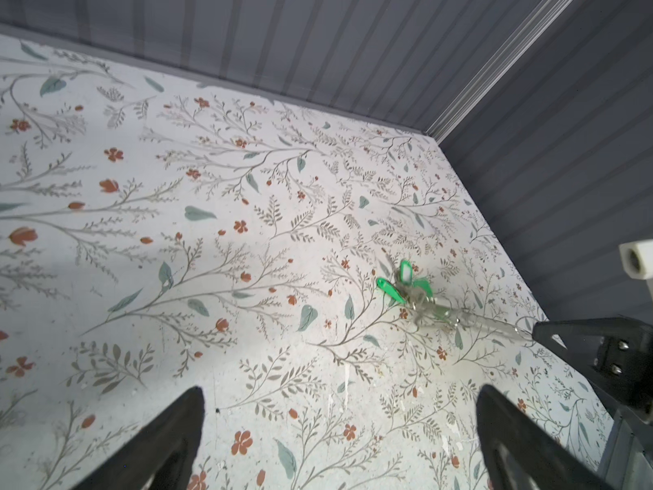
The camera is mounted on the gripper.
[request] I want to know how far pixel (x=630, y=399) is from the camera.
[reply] Approximately 22.0 cm.
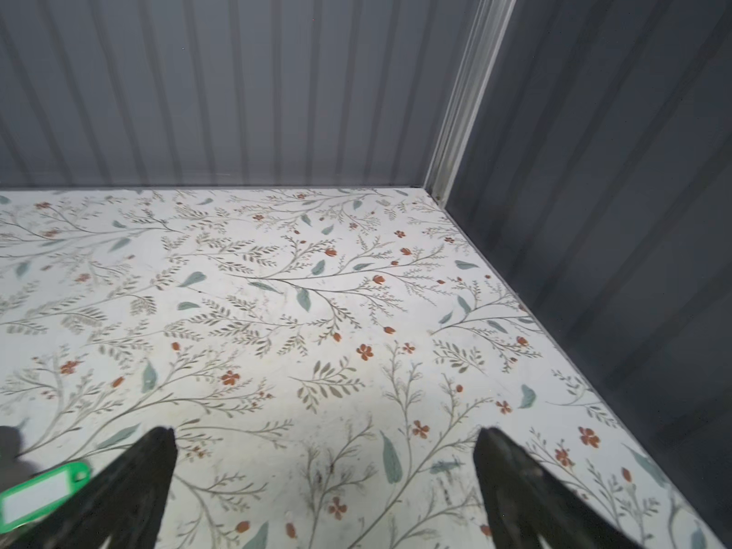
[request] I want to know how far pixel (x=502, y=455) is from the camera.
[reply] Approximately 9.2 cm.
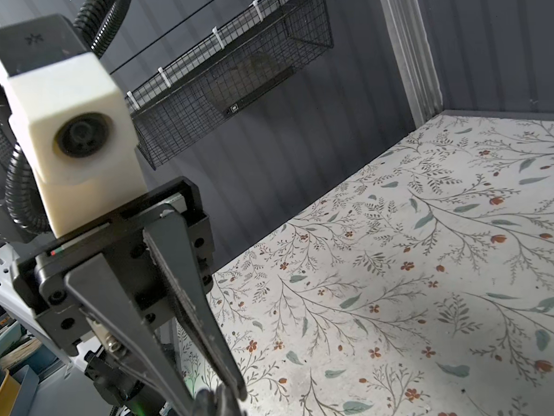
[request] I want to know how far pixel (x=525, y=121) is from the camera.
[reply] Approximately 62.4 cm.
